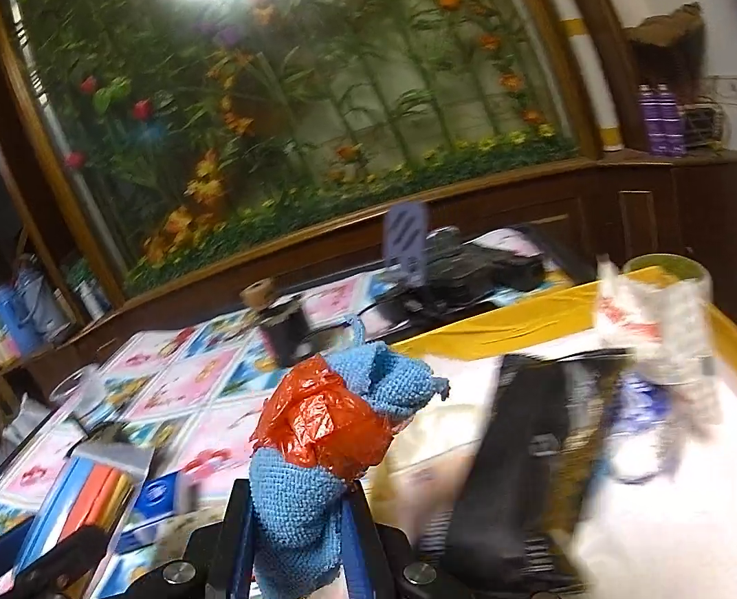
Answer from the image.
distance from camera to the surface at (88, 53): 1.15m
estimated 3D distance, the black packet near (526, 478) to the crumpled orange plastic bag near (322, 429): 0.08m
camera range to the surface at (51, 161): 1.27m
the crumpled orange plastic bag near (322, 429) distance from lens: 0.10m
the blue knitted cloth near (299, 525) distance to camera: 0.10m
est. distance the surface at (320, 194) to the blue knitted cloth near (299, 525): 1.35m
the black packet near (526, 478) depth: 0.13m
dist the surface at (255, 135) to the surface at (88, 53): 0.79m
